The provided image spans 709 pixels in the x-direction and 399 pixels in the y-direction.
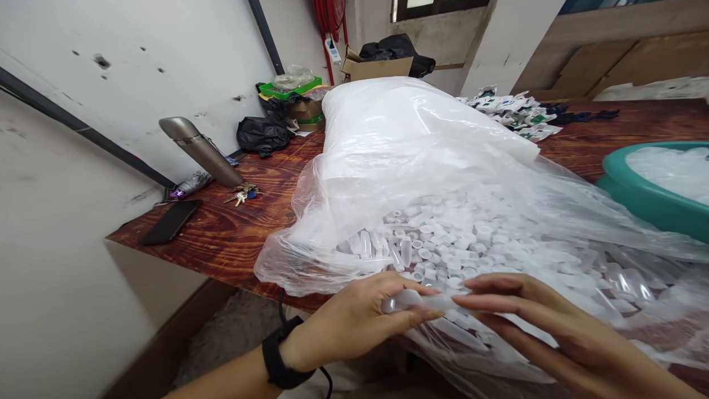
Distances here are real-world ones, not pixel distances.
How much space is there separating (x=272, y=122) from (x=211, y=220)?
1.747 ft

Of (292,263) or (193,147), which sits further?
(193,147)

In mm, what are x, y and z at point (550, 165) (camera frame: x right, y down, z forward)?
(374, -87, 362)

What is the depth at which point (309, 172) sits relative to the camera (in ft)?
1.172

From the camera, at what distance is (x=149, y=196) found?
0.487 meters

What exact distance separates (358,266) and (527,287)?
185 mm

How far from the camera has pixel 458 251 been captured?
299 millimetres

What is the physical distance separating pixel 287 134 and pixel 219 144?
0.260 metres

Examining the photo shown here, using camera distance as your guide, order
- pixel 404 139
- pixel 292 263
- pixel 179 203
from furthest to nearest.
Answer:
pixel 179 203, pixel 404 139, pixel 292 263

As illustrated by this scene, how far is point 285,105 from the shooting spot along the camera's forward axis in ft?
2.263

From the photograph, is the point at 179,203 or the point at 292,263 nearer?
the point at 292,263

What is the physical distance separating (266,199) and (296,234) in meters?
0.249

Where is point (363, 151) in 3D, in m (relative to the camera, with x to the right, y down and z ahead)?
(0.017, -0.129, 0.356)

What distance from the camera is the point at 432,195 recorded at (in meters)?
0.368

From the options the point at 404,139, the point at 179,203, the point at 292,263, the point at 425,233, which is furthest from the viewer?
the point at 179,203

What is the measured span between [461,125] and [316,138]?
576 millimetres

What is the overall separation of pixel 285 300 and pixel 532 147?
1.816 ft

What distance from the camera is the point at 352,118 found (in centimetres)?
43.5

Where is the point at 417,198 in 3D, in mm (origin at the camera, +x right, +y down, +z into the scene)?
(131, -3, 380)

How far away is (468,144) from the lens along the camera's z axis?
310mm

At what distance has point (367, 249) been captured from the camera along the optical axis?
314mm

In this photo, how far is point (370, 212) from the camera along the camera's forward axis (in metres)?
0.294

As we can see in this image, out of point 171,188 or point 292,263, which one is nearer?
point 292,263
